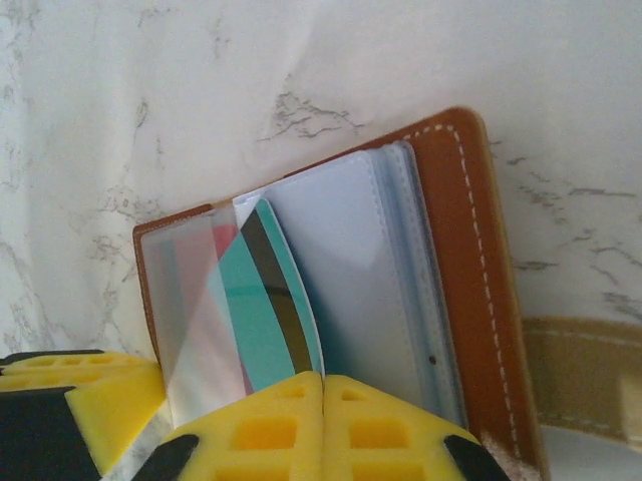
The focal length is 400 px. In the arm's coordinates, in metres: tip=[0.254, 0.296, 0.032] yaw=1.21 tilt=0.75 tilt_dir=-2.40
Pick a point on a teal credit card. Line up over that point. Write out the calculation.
Teal credit card: pixel (255, 281)
Where the gripper would land: (372, 366)
Error right in the image ≈ -0.032 m
Error up in the image ≈ 0.022 m
Image right, in the arm's axes = (cos(yaw), sin(yaw)) = (cos(1.21), sin(1.21)) = (0.353, 0.936)
Image up, in the arm's axes = (-sin(yaw), cos(yaw)) = (-0.936, 0.353)
Move = error right × image right + error up × image up = -0.032 × (0.353, 0.936) + 0.022 × (-0.936, 0.353) = (-0.032, -0.022) m
New position = tip + move = (0.254, 0.296) + (-0.032, -0.022) = (0.222, 0.274) m
Length of the move = √((-0.032)² + (-0.022)²) = 0.039 m
Lined up before moving (within 0.02 m)? 0.039 ≥ 0.02, so no
